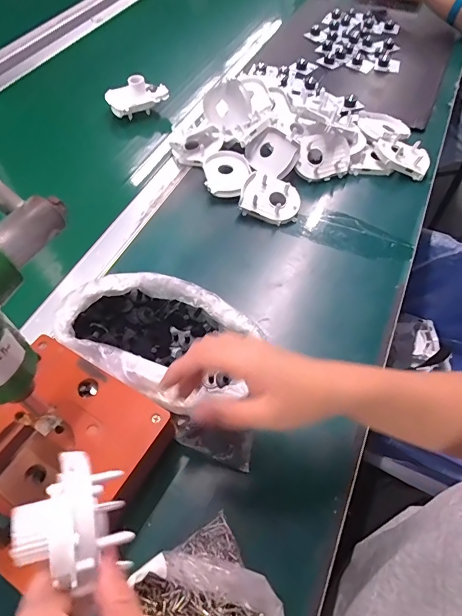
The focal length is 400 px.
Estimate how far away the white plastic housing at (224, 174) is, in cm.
59.1
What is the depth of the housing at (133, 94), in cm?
68.9
